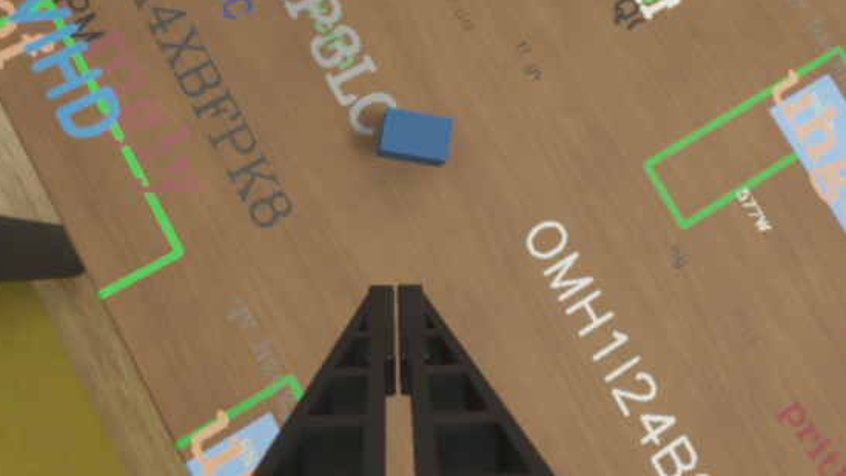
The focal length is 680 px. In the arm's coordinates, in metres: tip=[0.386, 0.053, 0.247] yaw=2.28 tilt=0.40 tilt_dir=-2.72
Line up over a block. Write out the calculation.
Block: pixel (415, 137)
Where the gripper would land: (349, 280)
Error right in the image ≈ 0.033 m
Error up in the image ≈ 0.073 m
Image right, in the arm's axes = (cos(yaw), sin(yaw)) = (cos(2.28), sin(2.28)) = (-0.651, 0.759)
Image up, in the arm's axes = (-sin(yaw), cos(yaw)) = (-0.759, -0.651)
Move = error right × image right + error up × image up = 0.033 × (-0.651, 0.759) + 0.073 × (-0.759, -0.651) = (-0.077, -0.022) m
Target = tip + move = (0.386, 0.053) + (-0.077, -0.022) = (0.309, 0.031) m
Distance to move = √((-0.077)² + (-0.022)²) = 0.080 m
Lined up before moving (within 0.02 m)? 0.080 ≥ 0.02, so no
